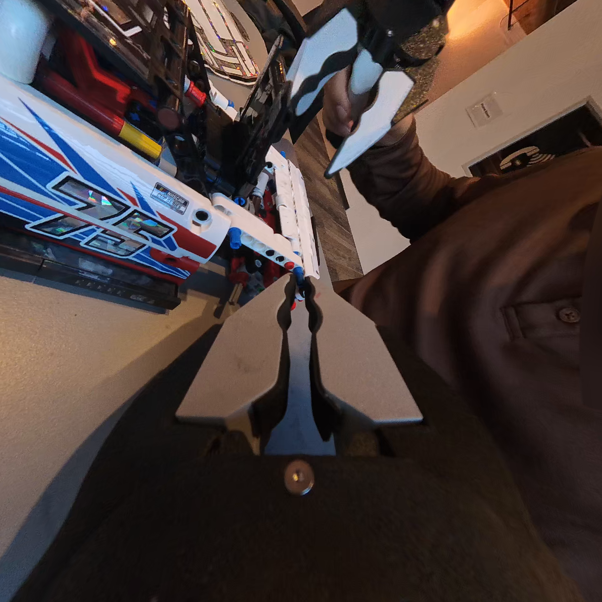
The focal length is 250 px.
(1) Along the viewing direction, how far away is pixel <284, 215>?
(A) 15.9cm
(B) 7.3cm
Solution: A
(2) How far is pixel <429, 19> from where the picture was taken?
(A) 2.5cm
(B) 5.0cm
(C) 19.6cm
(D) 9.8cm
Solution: C
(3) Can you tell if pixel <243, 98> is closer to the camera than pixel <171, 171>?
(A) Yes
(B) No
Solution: B
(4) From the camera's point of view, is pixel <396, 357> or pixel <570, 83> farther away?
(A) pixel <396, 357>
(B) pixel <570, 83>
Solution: B
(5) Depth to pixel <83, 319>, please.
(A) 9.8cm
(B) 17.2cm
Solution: A
